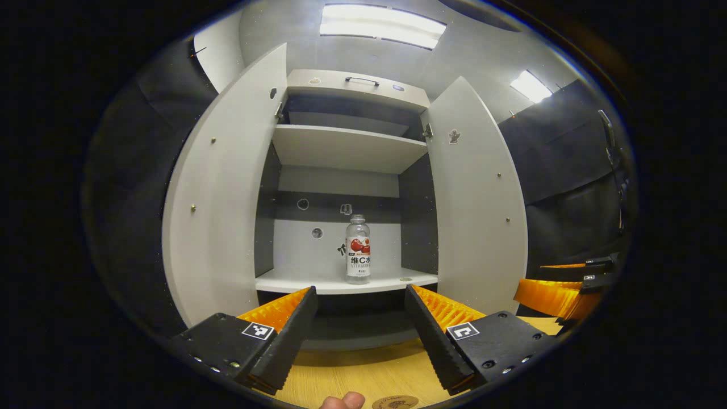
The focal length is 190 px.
How far back from the bottle near (358, 250) is the bare white cabinet near (346, 147) along the optical axis? Tell me briefly. -> Roughly 10.9 cm farther from the camera.
How much distance lies between the bare white cabinet near (346, 147) and the bottle near (358, 250), point to point? Tell me briefly. -> Best guess: 33.3 cm.
Of the spot at pixel (456, 229) and the spot at pixel (328, 104), which has the smaller depth? Tell me briefly. -> The nearer one is the spot at pixel (456, 229).
Quick one: depth of the spot at pixel (266, 228)? Tell me briefly. -> The camera is 46.0 cm from the spot at pixel (266, 228).
Please report the distance between the lens and the spot at pixel (283, 230). Tell me briefly. -> It's 56.4 cm away.
Camera distance of the spot at pixel (318, 274)? Tell me briefly. -> I'd estimate 52.6 cm.
I'm trying to tell which is farther from the camera, the spot at pixel (435, 334) or the spot at pixel (379, 253). Tell me briefly. -> The spot at pixel (379, 253), it's more distant.
